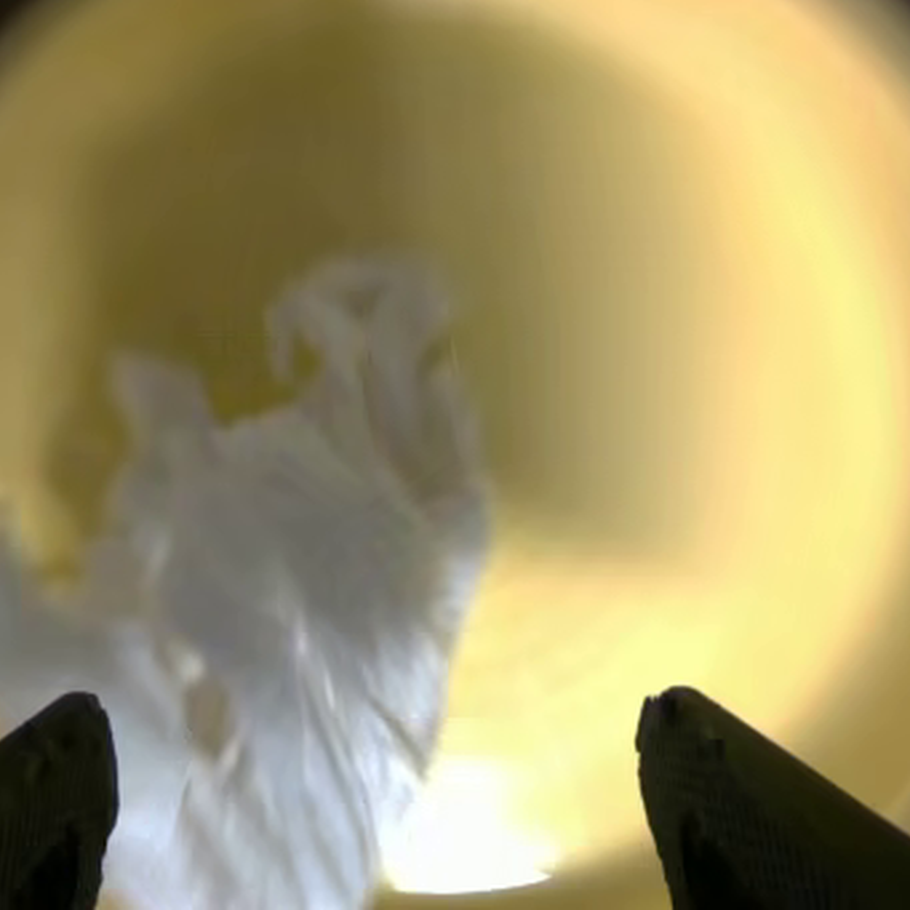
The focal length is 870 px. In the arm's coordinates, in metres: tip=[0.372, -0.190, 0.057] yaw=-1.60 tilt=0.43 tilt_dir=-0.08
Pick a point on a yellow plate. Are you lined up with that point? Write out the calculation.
Yellow plate: at (663, 137)
Going straight down, the gripper lands at: (356, 616)
Error right in the picture ≈ 0.051 m
Error up in the picture ≈ 0.083 m
Picture right, in the arm's axes = (cos(yaw), sin(yaw)) = (cos(-1.60), sin(-1.60)) = (-0.029, -1.000)
Picture up, in the arm's axes = (-sin(yaw), cos(yaw)) = (1.000, -0.029)
Move = error right * picture right + error up * picture up = 0.051 * (-0.029, -1.000) + 0.083 * (1.000, -0.029) = (0.082, -0.053) m
Target = tip + move = (0.372, -0.190) + (0.082, -0.053) = (0.454, -0.243) m
Distance to move = sqrt(0.082^2 + (-0.053)^2) = 0.098 m
Lined up (within 0.02 m)? 0.098 >= 0.02, so no
